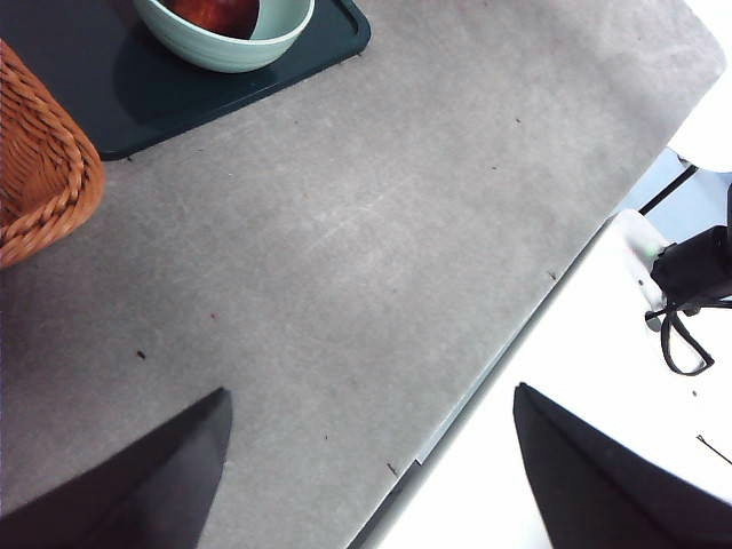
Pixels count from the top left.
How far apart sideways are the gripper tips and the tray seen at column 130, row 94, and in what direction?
left 6.1 inches
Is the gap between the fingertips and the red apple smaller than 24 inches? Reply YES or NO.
YES
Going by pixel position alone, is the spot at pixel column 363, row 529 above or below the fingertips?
below
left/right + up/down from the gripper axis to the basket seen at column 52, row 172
left 6.0 inches and up 1.2 inches
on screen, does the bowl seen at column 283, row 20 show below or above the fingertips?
above
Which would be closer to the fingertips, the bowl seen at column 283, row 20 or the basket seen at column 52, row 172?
the basket
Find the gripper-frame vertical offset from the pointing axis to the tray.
up 2.5 inches
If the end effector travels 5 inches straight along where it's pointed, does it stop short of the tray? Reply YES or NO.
YES
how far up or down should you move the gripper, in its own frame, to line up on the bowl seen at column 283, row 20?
up 4.4 inches
